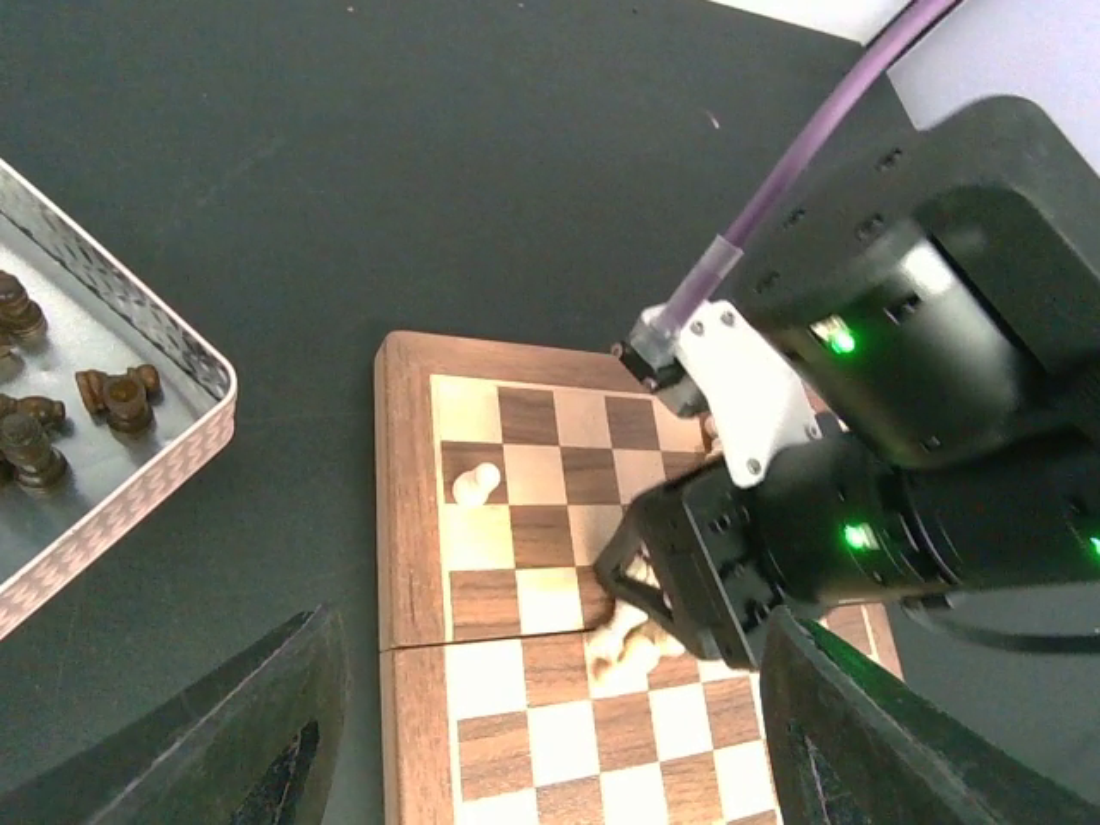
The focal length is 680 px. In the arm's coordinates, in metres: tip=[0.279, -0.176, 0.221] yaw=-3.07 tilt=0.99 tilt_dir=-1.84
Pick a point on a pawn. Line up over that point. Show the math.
Pawn: pixel (475, 485)
Going straight down, the gripper lands at: (315, 709)
Error right in the image ≈ 0.046 m
Error up in the image ≈ 0.089 m
Image right, in the arm's axes = (cos(yaw), sin(yaw)) = (cos(-3.07), sin(-3.07)) = (-0.997, -0.072)
Image up, in the arm's axes = (-sin(yaw), cos(yaw)) = (0.072, -0.997)
Move = error right · image right + error up · image up = 0.046 · (-0.997, -0.072) + 0.089 · (0.072, -0.997) = (-0.039, -0.092) m
Goal = tip + move = (0.279, -0.176) + (-0.039, -0.092) = (0.240, -0.268) m
Distance to move = √((-0.039)² + (-0.092)²) = 0.100 m
Lined up to begin with (within 0.02 m)? 0.100 ≥ 0.02, so no
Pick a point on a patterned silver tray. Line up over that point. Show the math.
Patterned silver tray: pixel (109, 325)
Going straight down, the gripper lands at: (315, 709)
Error right in the image ≈ -0.109 m
Error up in the image ≈ 0.144 m
Image right, in the arm's axes = (cos(yaw), sin(yaw)) = (cos(-3.07), sin(-3.07)) = (-0.997, -0.072)
Image up, in the arm's axes = (-sin(yaw), cos(yaw)) = (0.072, -0.997)
Move = error right · image right + error up · image up = -0.109 · (-0.997, -0.072) + 0.144 · (0.072, -0.997) = (0.119, -0.136) m
Goal = tip + move = (0.279, -0.176) + (0.119, -0.136) = (0.398, -0.312) m
Distance to move = √(0.119² + (-0.136)²) = 0.181 m
Lined up to begin with (within 0.02 m)? 0.181 ≥ 0.02, so no
